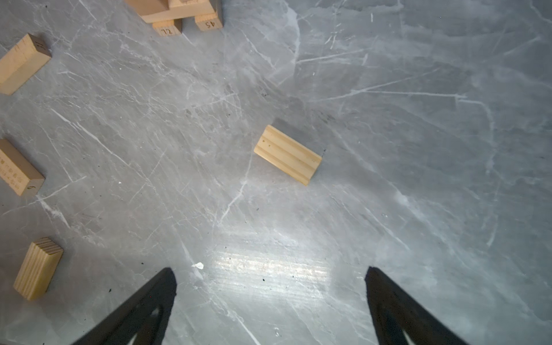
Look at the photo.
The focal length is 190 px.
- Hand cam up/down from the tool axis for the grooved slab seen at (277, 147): up
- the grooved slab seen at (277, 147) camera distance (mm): 184
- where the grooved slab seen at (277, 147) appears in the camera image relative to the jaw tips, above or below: above
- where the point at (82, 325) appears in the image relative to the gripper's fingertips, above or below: below
